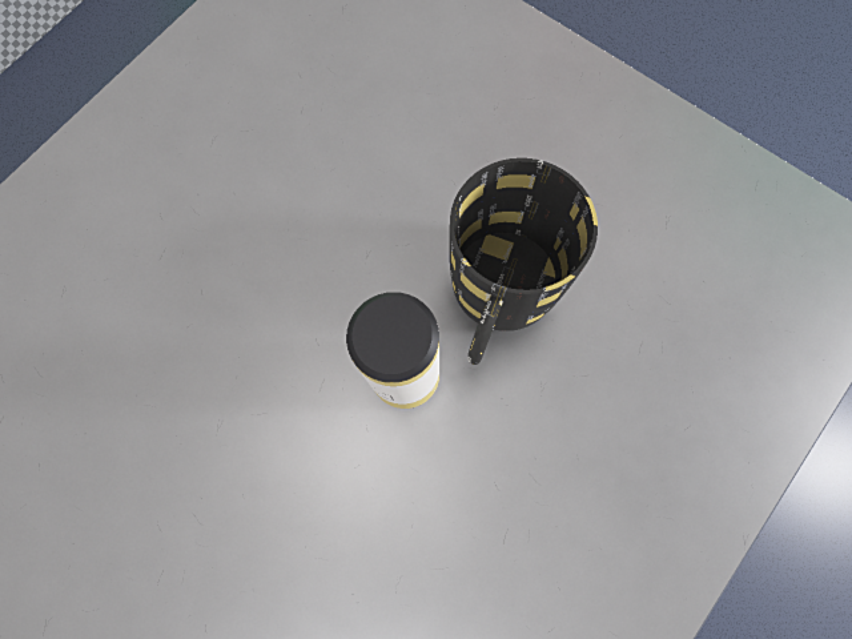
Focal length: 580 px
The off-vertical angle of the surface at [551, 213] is 2 deg.
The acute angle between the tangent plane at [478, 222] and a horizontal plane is 87 deg.
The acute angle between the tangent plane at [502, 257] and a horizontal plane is 0 deg.
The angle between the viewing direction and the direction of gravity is 15 deg.
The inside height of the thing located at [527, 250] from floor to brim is 105 mm.
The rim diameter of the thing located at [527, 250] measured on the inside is 88 mm.
